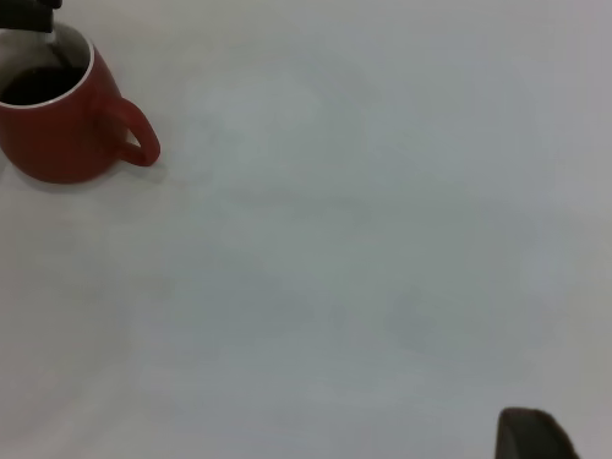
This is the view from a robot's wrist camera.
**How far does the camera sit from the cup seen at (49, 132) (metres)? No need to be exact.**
Around 0.51 metres.

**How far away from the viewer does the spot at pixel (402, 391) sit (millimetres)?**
Around 493 millimetres.

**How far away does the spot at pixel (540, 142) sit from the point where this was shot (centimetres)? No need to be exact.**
Around 60 centimetres.

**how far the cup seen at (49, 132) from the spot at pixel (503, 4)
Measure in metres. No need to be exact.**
Around 0.41 metres.

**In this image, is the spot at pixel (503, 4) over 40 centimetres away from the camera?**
Yes.

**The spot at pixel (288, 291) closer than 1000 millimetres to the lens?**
Yes.

